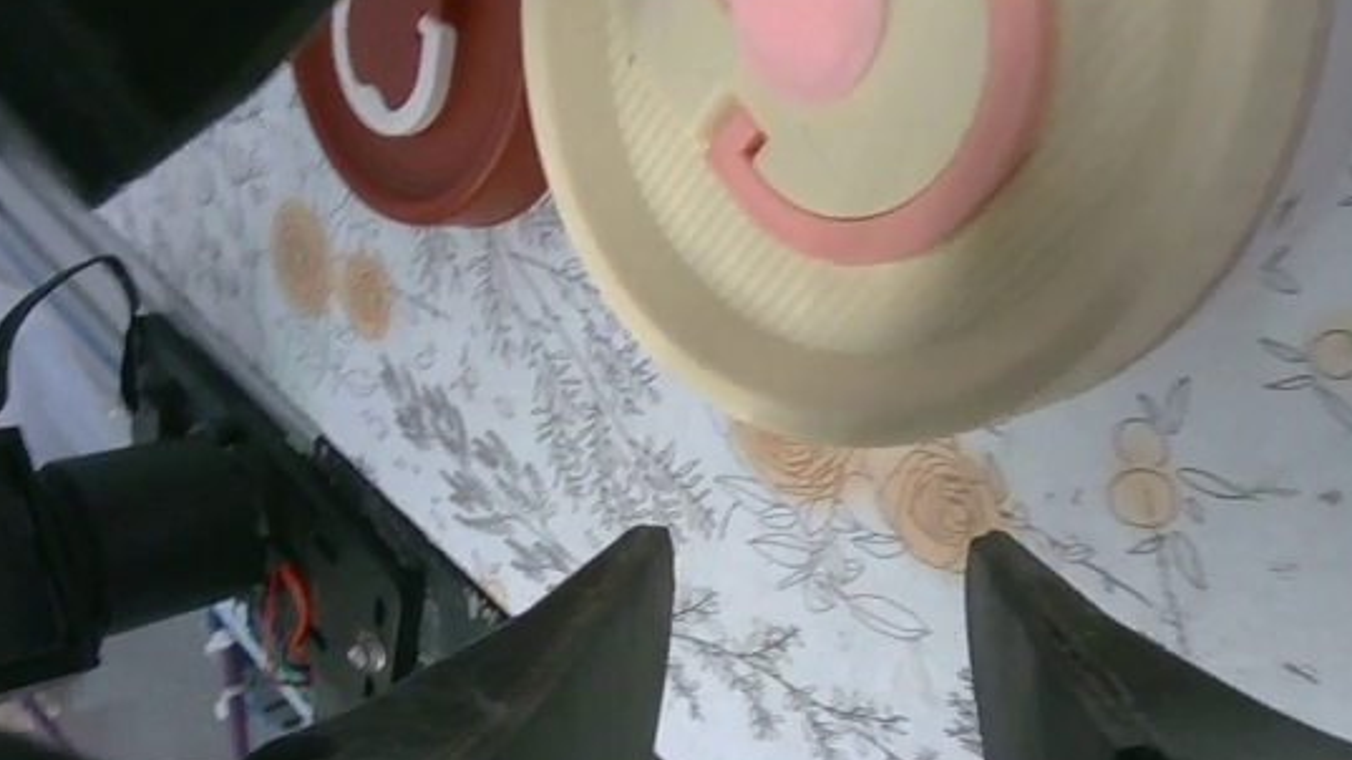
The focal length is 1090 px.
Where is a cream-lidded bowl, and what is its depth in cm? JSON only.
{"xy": [950, 46], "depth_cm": 12.9}
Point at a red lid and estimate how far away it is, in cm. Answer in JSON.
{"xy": [439, 164], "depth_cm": 27.8}
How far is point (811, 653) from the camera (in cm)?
25.2
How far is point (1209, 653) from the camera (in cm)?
19.2
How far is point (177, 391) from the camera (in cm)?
42.3
